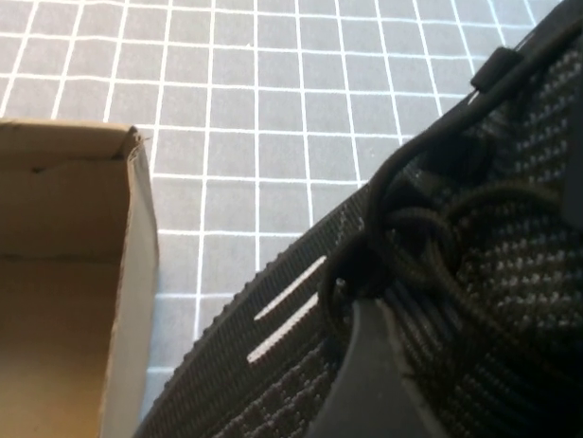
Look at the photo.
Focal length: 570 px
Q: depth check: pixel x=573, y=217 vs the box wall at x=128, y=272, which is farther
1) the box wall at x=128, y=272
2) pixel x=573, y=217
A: 1) the box wall at x=128, y=272
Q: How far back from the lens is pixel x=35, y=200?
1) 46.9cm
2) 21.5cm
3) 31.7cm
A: 3) 31.7cm
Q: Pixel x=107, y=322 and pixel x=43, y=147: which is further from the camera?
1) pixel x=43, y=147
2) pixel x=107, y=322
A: 2) pixel x=107, y=322
